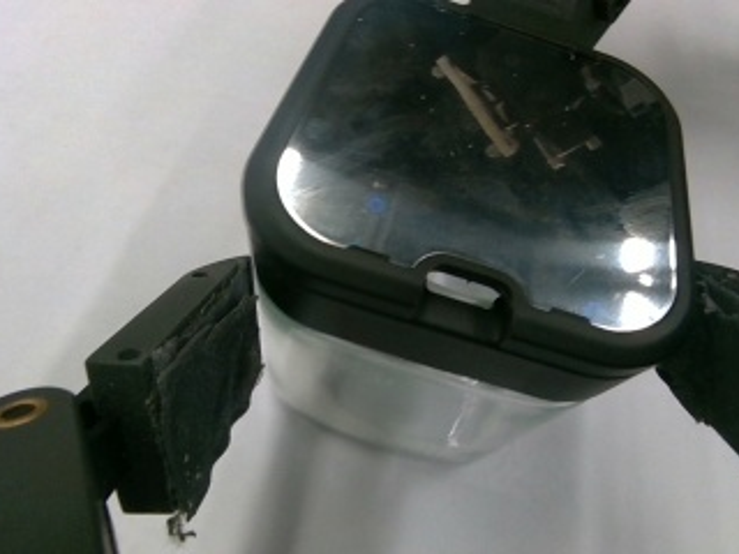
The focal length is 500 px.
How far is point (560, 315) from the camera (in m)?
0.072
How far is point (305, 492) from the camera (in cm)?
13.2
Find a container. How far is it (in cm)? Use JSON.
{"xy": [465, 195], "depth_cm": 8.0}
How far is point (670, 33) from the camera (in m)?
0.289
